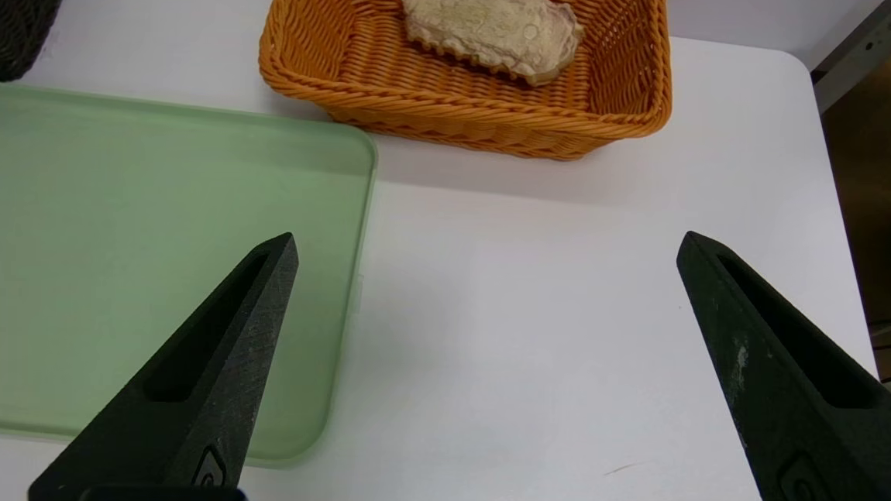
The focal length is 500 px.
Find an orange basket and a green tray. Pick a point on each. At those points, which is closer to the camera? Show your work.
Orange basket: pixel (340, 60), depth ≈ 44.9 cm
Green tray: pixel (116, 196), depth ≈ 39.4 cm
Compare the depths: 39.4 < 44.9
Closer: green tray
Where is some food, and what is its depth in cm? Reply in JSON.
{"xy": [505, 29], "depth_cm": 41.3}
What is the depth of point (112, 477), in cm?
6.1
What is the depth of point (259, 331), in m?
0.10
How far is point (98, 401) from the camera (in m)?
0.34
